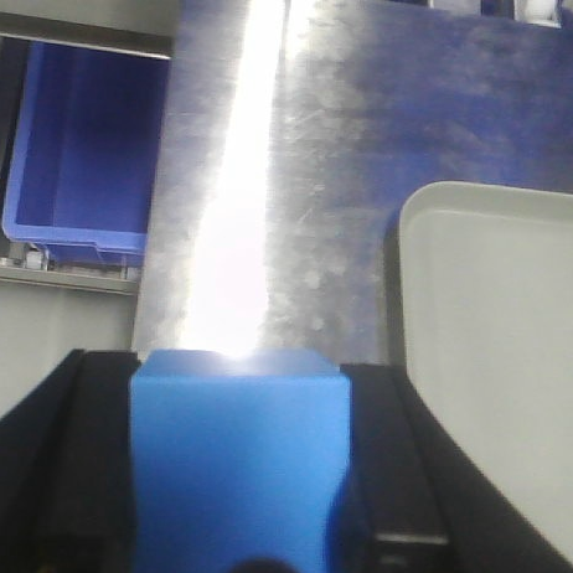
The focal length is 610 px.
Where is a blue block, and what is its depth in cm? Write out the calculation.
Position in the image: (239, 439)
Edges: (134, 473), (346, 473)
Size in pixels = 346 - 134 = 212 px
Real size ≈ 3.1 cm
Depth = focal length · real size / size in pixels = 610 · 3.1 / 212 = 8.9 cm
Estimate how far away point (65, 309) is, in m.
1.067
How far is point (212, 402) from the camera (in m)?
0.088
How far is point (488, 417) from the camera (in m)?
0.298
